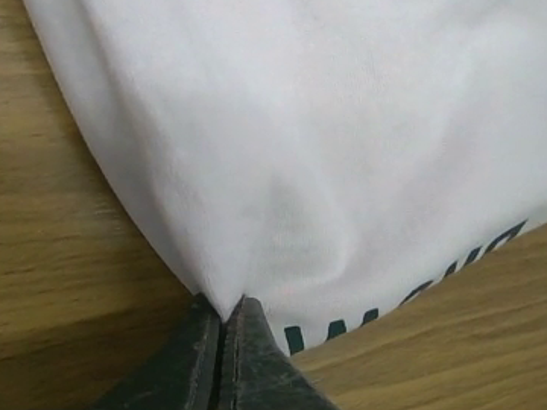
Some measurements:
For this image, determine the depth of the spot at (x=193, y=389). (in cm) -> roughly 8.5 cm
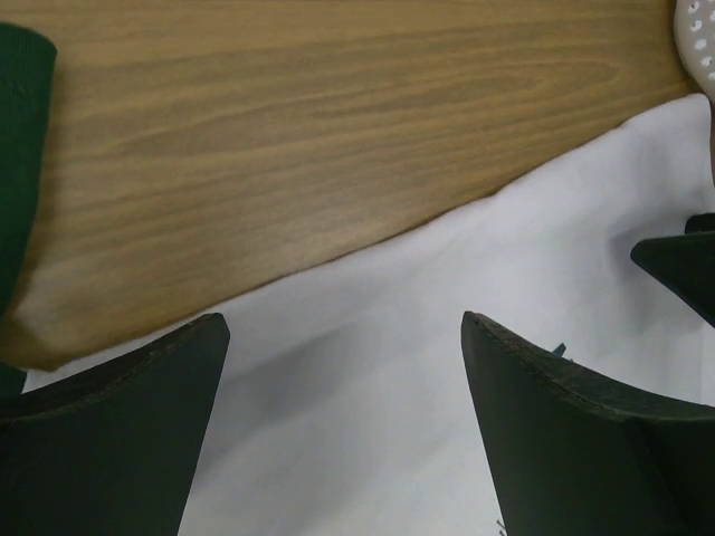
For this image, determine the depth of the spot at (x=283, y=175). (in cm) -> roughly 17.3 cm
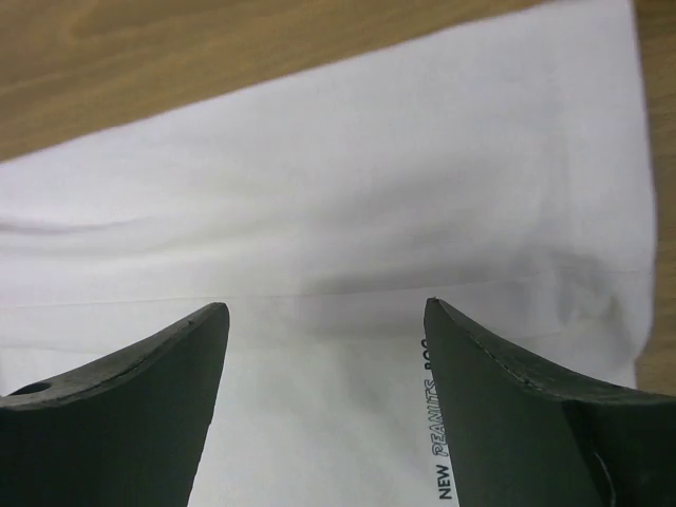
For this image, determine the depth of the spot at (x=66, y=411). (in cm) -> roughly 6.2 cm
